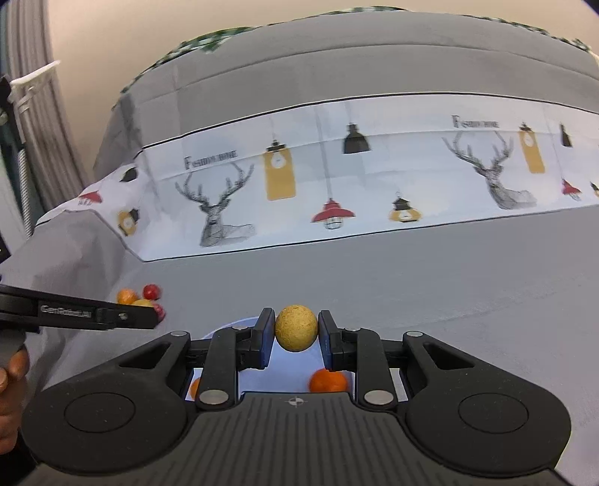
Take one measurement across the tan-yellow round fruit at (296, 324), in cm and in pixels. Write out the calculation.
True size ≈ 2.4 cm
Edges: (296, 304), (296, 352)
Size in pixels = 352 − 304 = 48 px
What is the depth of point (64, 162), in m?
0.738
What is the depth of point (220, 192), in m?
0.598
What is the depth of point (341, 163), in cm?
54.5
